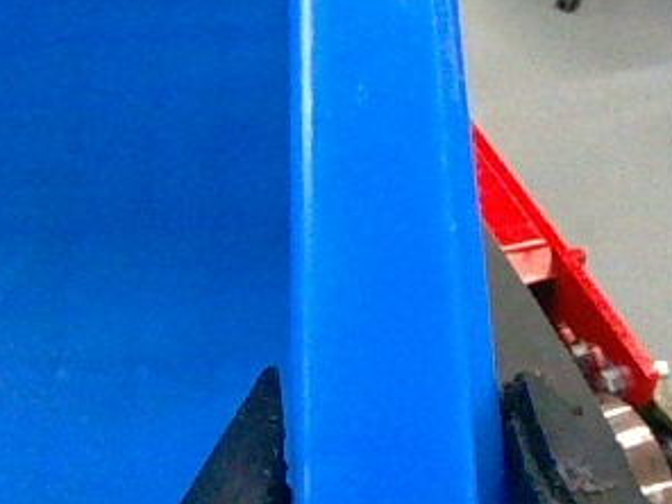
For the log: distance between the surface at 178,262 and the surface at 21,146?
1: 0.106 m
2: 0.061 m
=> 2
closer one? the surface at 654,491 / the surface at 178,262
1: the surface at 178,262
2: the surface at 654,491
=> 1
Tell me the distance from the viewpoint to the surface at 19,391.
1: 0.243 m
2: 0.128 m
=> 1
